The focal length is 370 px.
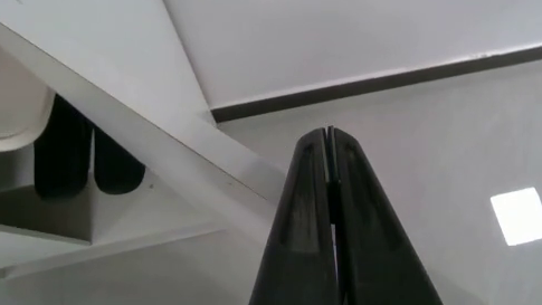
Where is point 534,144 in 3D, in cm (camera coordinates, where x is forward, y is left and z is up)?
(89.7, -69.7, 2.1)

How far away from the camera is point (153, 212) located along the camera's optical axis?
81.2cm

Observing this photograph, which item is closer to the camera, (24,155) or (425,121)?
(24,155)

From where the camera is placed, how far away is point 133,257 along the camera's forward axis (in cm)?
88.2

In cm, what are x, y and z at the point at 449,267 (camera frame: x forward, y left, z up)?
(82.6, -42.8, -27.5)

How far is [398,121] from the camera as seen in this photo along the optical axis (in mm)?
937

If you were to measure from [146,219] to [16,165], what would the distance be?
0.263 meters

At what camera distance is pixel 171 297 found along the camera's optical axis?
0.855 metres

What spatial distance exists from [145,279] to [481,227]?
0.818 meters

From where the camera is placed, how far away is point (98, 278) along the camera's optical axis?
0.876m

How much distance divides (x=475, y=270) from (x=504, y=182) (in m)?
0.240

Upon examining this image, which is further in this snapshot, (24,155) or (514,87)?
(514,87)

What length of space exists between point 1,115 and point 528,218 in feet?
3.400

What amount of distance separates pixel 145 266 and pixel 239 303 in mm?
238

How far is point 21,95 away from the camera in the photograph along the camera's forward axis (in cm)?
38.3

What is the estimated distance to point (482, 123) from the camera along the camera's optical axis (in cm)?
92.2

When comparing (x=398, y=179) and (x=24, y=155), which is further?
(x=398, y=179)

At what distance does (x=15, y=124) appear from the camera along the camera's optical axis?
37.4 cm

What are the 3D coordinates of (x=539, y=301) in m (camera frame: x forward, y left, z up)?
(0.789, -0.631, -0.350)

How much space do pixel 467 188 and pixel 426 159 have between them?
4.98 inches

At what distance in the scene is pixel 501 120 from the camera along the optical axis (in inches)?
36.25
